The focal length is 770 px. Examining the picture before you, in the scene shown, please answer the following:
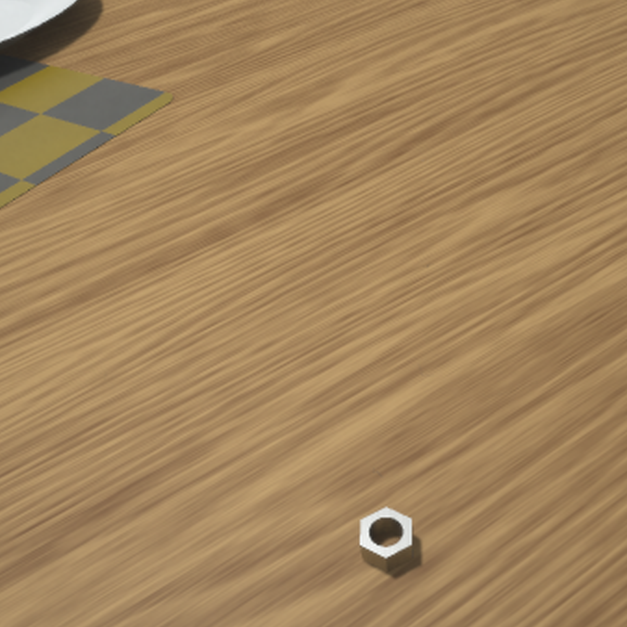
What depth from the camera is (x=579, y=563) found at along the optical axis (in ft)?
0.599

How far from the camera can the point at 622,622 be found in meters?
0.170

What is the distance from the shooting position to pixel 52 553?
0.207 meters

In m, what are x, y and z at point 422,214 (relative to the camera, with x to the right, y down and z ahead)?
(0.043, -0.039, 0.305)

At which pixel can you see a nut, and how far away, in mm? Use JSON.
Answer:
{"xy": [381, 525], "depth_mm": 195}

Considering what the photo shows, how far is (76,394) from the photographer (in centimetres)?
25.4

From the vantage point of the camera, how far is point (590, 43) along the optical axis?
0.401 m

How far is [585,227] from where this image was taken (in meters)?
0.284

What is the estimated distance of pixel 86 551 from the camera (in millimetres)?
206

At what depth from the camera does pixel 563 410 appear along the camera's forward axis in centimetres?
21.9
